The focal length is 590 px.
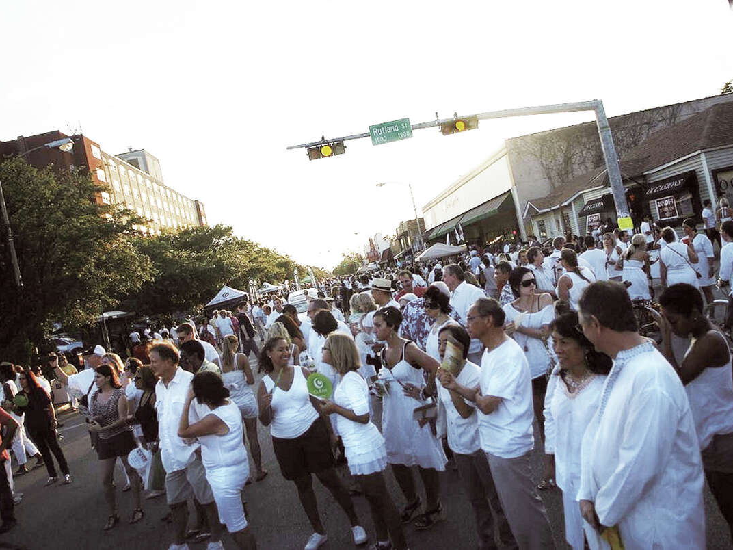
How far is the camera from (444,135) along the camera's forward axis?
13.7m

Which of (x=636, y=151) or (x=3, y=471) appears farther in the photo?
(x=636, y=151)

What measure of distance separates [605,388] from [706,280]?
8.88m

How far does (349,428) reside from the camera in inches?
173

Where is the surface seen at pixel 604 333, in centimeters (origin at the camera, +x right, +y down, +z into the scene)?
(94, 23, 235)

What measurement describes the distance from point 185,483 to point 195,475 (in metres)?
0.27

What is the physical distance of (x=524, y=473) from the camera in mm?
3531

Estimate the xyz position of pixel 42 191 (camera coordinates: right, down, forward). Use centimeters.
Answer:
(-1206, -312, 2203)

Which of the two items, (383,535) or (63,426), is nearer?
(383,535)

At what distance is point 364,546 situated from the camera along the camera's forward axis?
486 centimetres

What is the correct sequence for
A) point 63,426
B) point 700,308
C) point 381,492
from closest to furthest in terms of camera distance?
point 700,308 < point 381,492 < point 63,426

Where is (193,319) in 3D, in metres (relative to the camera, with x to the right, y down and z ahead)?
(-12.15, 3.10, 41.63)

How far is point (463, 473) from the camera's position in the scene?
13.8ft

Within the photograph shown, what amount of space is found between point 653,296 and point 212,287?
41.2 meters

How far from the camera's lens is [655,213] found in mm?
27047

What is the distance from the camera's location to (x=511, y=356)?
3.59 metres

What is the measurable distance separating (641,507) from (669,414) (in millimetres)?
405

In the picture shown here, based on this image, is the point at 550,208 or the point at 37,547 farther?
the point at 550,208

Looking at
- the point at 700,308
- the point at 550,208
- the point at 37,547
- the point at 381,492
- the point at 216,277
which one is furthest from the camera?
the point at 216,277

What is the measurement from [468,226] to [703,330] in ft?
167

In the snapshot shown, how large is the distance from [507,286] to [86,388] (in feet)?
23.4

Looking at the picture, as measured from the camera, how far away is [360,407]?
4.38 meters

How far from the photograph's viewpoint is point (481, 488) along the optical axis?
4213 mm
